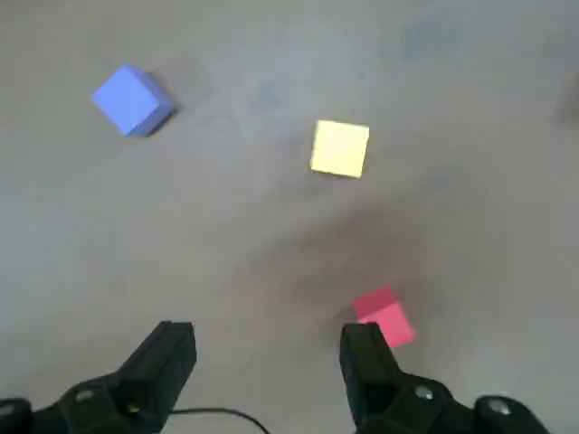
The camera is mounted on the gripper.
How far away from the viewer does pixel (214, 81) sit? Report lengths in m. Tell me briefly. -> It's roughly 0.465 metres from the lens.
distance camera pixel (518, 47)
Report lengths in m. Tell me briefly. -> The depth is 0.447 metres.
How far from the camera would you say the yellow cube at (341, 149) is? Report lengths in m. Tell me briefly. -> It's about 0.426 metres away.
